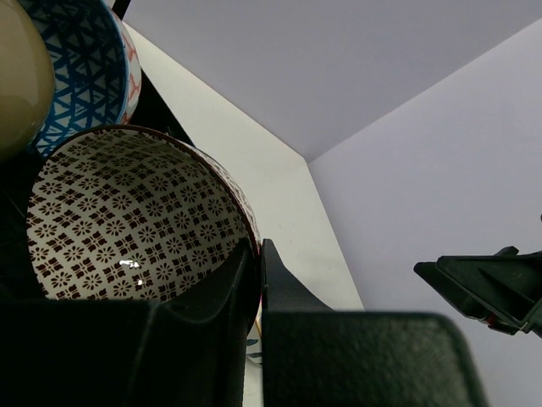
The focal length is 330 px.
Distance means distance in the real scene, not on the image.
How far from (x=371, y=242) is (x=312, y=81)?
421 mm

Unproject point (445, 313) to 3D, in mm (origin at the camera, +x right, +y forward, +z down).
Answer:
(386, 724, 237)

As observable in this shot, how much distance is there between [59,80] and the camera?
0.841ft

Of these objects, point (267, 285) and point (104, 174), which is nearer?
point (267, 285)

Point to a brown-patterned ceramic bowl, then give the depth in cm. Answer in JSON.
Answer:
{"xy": [127, 229], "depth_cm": 18.3}

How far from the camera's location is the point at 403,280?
2.587 ft

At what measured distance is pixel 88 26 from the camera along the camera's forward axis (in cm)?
23.8

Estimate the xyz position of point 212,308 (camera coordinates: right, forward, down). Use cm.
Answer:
(-1.3, 7.2, 2.2)

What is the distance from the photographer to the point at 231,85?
68.5 centimetres

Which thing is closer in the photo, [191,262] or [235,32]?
[191,262]

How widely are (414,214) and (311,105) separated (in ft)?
1.209

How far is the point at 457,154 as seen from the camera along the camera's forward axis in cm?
79.0

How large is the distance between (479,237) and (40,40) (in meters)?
0.818

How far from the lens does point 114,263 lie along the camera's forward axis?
182 millimetres

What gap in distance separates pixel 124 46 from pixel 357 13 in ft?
1.859

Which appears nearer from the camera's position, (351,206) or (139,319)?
(139,319)

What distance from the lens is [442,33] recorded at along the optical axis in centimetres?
71.9

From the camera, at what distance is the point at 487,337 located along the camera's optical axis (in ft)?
2.205
